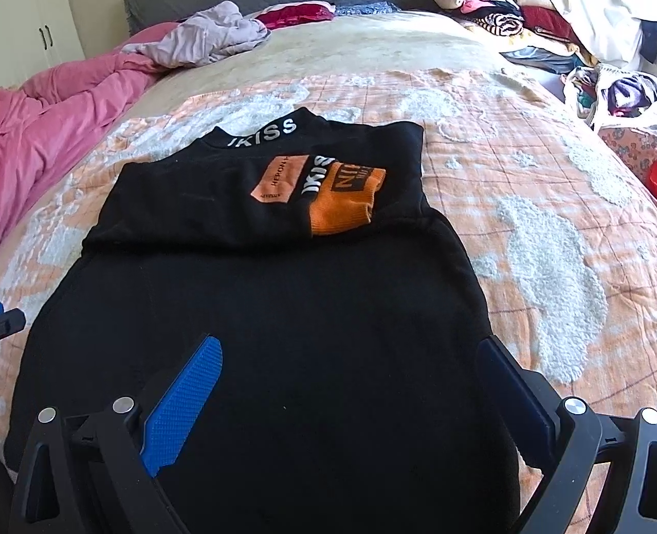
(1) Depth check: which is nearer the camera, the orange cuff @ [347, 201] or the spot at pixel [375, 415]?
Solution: the spot at pixel [375, 415]
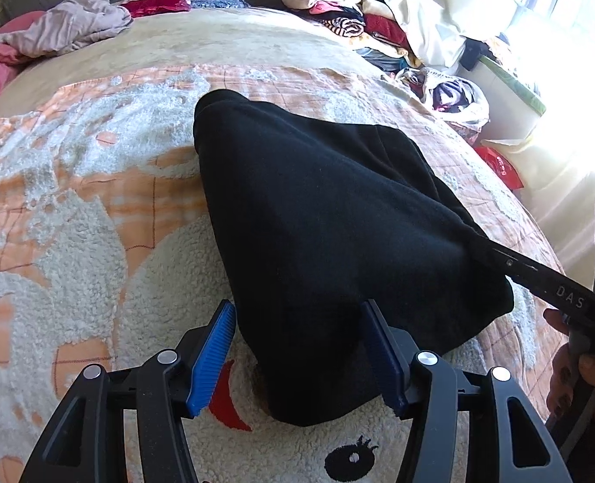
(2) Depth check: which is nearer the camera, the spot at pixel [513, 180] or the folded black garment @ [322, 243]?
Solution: the folded black garment @ [322, 243]
